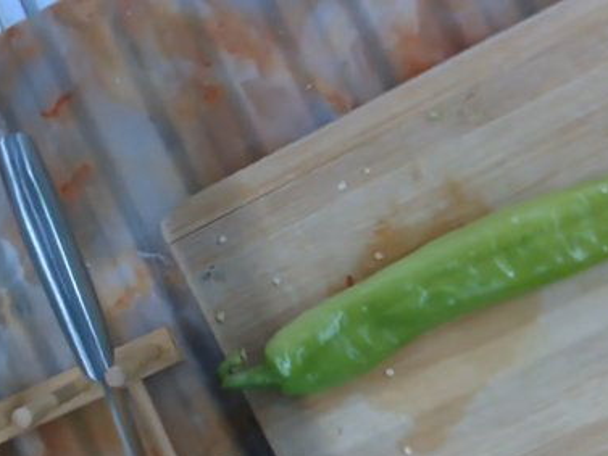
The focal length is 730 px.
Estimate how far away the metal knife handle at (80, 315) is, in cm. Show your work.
True size ≈ 1.8 cm
Edges: (61, 323), (100, 309)
Size in pixels = √((100 − 61)² + (323 − 309)²) = 41 px
Distance = focal length × true size ÷ size in pixels = 730 × 1.8 ÷ 41 = 32.0 cm
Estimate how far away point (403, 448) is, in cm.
38.5
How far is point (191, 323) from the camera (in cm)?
41.4
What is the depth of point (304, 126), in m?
0.404
